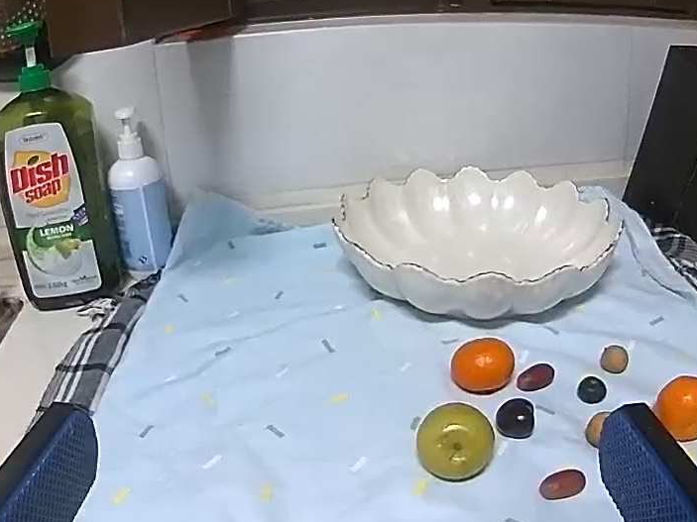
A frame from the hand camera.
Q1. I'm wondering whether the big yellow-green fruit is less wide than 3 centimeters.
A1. No

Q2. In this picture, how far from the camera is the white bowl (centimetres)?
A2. 66.4 centimeters

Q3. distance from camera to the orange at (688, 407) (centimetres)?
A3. 34.9 centimeters

